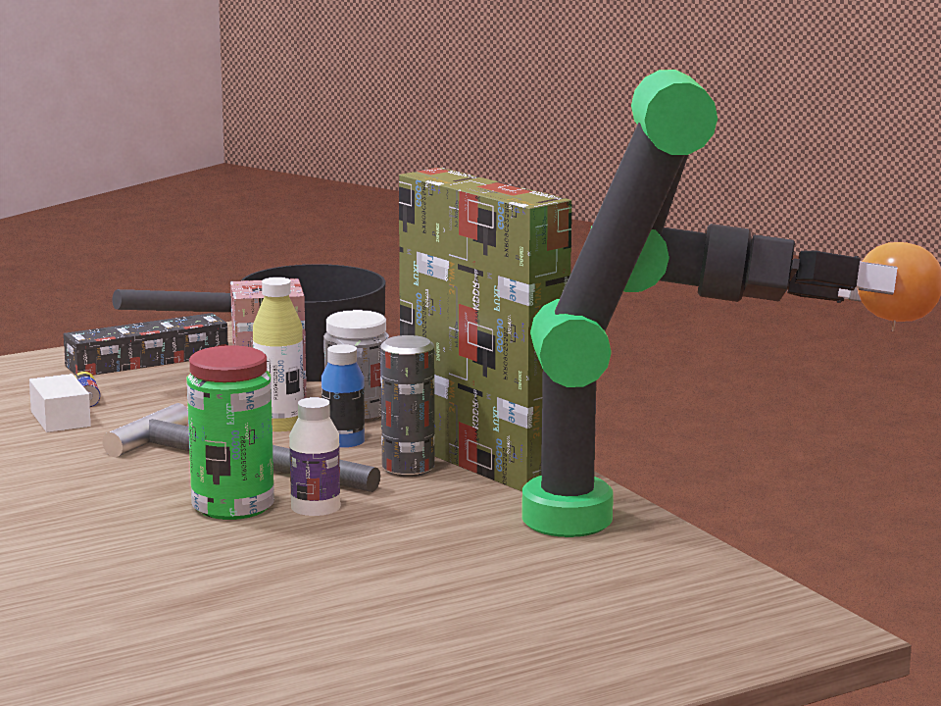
How far away does the box located at (60, 403) sit from the point where this was shot, in cm? Return JSON. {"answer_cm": 220}
For this image, is pixel (246, 383) less than 300 centimeters away from the camera? Return JSON. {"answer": true}
depth of the bottle located at (280, 350)
(Unit: cm) Return JSON. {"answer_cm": 218}
What is the direct line distance between pixel (712, 189) and the box located at (60, 403), in cm? Return JSON. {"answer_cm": 355}
Tell me the distance from the viewpoint to the jar located at (230, 432). (Unit: cm) Return JSON. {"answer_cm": 193}
